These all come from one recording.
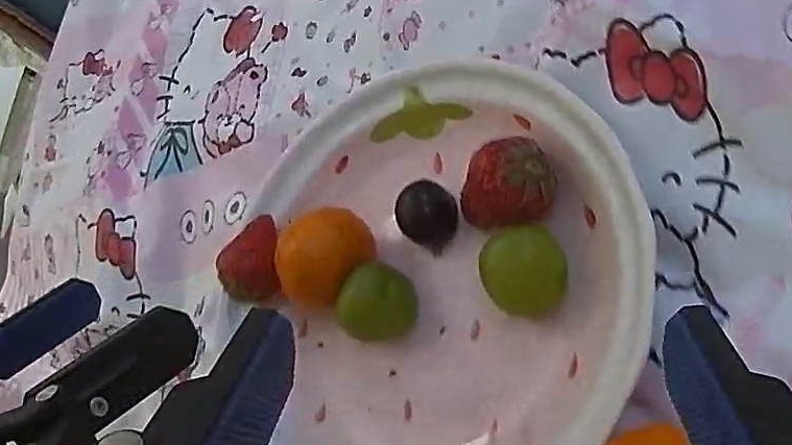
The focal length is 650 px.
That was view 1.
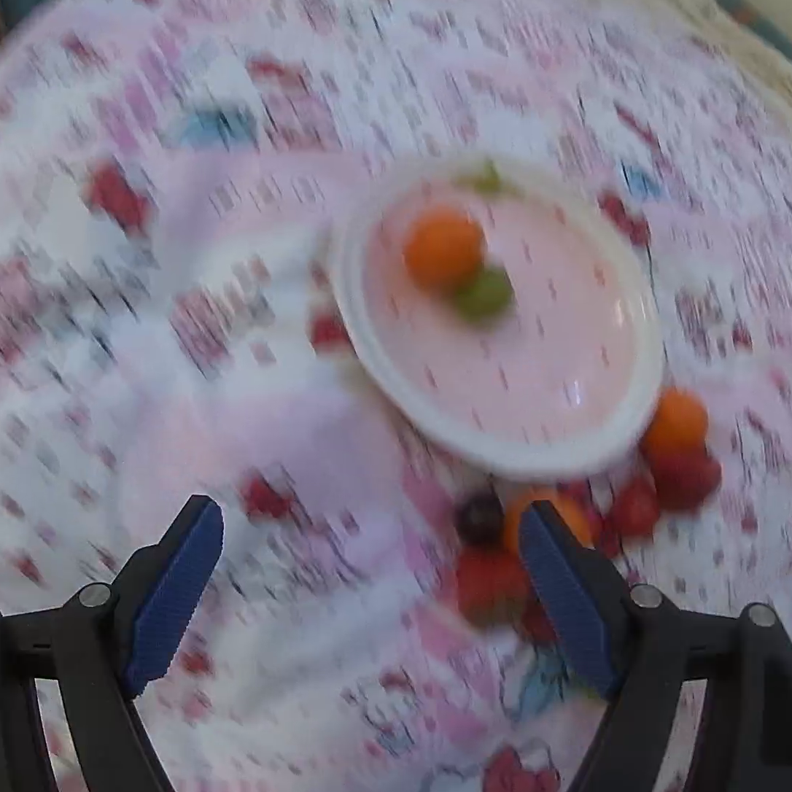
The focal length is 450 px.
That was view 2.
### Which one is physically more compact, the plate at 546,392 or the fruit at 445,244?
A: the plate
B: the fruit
B

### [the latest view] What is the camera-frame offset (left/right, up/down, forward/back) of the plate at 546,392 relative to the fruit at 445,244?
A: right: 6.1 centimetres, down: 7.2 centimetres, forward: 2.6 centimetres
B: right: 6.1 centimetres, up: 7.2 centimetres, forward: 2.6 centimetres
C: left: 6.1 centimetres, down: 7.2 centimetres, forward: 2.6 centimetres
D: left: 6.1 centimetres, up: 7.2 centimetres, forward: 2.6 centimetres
A

